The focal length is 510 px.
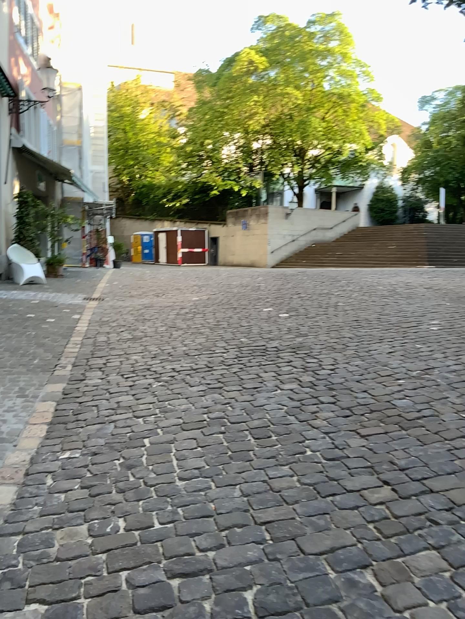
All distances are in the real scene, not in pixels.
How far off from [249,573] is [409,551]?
0.67m

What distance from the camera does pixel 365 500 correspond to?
249cm

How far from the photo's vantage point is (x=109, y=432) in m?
3.36

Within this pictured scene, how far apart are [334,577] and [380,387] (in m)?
2.41

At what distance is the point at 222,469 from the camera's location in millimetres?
2842

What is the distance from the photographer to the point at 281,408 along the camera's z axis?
3.76 metres

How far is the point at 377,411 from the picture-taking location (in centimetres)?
367

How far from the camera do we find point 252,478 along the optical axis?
2730 millimetres

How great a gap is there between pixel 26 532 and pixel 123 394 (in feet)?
6.15

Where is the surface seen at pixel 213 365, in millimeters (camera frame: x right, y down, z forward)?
(-175, 594, 4887)

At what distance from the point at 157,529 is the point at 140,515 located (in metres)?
0.15

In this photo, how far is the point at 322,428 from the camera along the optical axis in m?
3.40

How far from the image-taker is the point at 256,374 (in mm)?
4570

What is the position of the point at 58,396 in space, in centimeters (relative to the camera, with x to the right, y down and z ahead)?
(-138, 75, 410)

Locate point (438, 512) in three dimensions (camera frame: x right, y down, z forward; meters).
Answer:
(0.96, 0.97, 2.38)

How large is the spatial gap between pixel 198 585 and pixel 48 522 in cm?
84

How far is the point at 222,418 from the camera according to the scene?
3.59 metres
